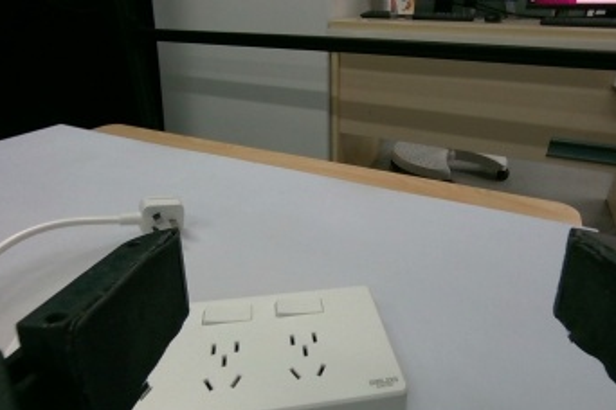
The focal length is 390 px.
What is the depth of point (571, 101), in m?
1.217
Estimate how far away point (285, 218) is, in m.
0.392
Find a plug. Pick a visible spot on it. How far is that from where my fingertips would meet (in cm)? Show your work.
Where the fingertips would meet: at (365, 245), depth ≈ 11.2 cm
Plug: at (161, 211), depth ≈ 34.3 cm
Ahead = object depth - fingertip depth = 34.3 - 11.2 = 23.1 cm
Right of the fingertips ≈ -16.1 cm
Down from the fingertips ≈ -1.3 cm
Total distance = √(ahead² + right² + down²) = √(23.1² + (-16.1)² + (-1.3)²) = 28.2 cm
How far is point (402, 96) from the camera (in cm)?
142.9
